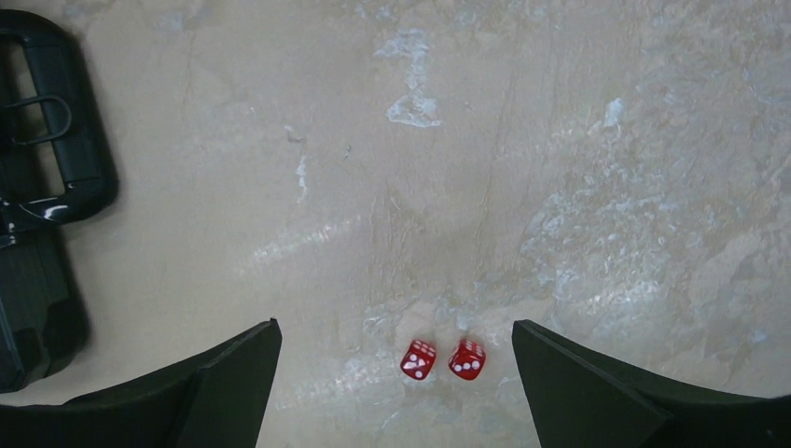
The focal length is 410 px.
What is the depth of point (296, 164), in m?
0.26
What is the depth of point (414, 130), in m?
0.25
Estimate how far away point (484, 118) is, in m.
0.24
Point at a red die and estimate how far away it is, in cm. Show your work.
Location: (419, 359)
Edge pixels: (410, 376), (427, 343)
Span in the image = √((427 - 410)² + (376 - 343)²) = 37 px
Real span ≈ 2.2 cm
Distance from the camera = focal length · real span / span in the image = 410 · 2.2 / 37 = 24.4 cm
